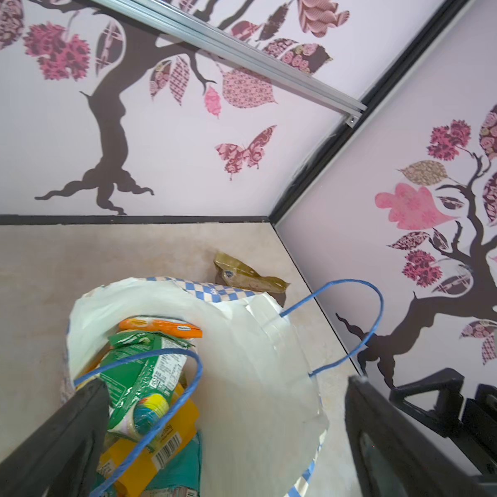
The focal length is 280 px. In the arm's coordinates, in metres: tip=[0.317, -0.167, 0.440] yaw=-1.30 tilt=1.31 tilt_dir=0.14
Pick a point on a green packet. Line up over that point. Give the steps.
Green packet: pixel (141, 382)
Where the gripper would land: below the image
Error right in the image ~ 0.031 m
Error up in the image ~ 0.112 m
Image right, in the arm's axes = (cos(yaw), sin(yaw)) = (cos(-1.30), sin(-1.30)) = (0.267, -0.964)
Image up, in the arm's axes = (-sin(yaw), cos(yaw)) = (0.964, 0.267)
Move = error right * image right + error up * image up = 0.031 * (0.267, -0.964) + 0.112 * (0.964, 0.267) = (0.116, 0.000) m
Goal = tip + move = (0.317, -0.167) + (0.116, 0.000) = (0.433, -0.167) m
Distance to move = sqrt(0.116**2 + 0.000**2) = 0.116 m
Lined up before the move (within 0.02 m)? 0.116 >= 0.02, so no
